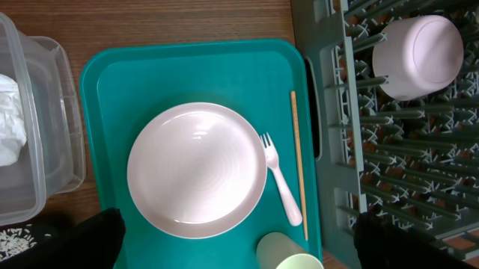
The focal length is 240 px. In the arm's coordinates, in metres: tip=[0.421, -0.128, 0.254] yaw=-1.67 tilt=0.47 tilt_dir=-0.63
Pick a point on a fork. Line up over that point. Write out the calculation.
Fork: at (295, 217)
Where the gripper would land: (194, 149)
Offset right in the picture ≈ 0.154 m
Offset up in the picture ≈ -0.109 m
Picture right, in the arm's axes = (cos(yaw), sin(yaw)) = (cos(-1.67), sin(-1.67)) = (-0.099, -0.995)
Picture up, in the arm's axes = (-sin(yaw), cos(yaw)) = (0.995, -0.099)
Move = offset right × picture right + offset up × picture up = 0.154 × (-0.099, -0.995) + (-0.109) × (0.995, -0.099) = (-0.124, -0.142) m
New position = tip + move = (0.421, -0.128) + (-0.124, -0.142) = (0.297, -0.270) m
Length of the move = √((-0.124)² + (-0.142)²) = 0.189 m
Lined up already (within 0.02 m)? 0.189 ≥ 0.02, so no
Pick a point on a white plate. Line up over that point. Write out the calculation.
White plate: at (197, 172)
Where the gripper would land: (194, 149)
Offset right in the picture ≈ 0.003 m
Offset up in the picture ≈ -0.033 m
Picture right, in the arm's axes = (cos(yaw), sin(yaw)) = (cos(-1.67), sin(-1.67)) = (-0.099, -0.995)
Picture up, in the arm's axes = (-sin(yaw), cos(yaw)) = (0.995, -0.099)
Move = offset right × picture right + offset up × picture up = 0.003 × (-0.099, -0.995) + (-0.033) × (0.995, -0.099) = (-0.033, 0.000) m
New position = tip + move = (0.421, -0.128) + (-0.033, 0.000) = (0.388, -0.128) m
Length of the move = √((-0.033)² + 0.000²) = 0.033 m
Lined up already (within 0.02 m)? 0.033 ≥ 0.02, so no
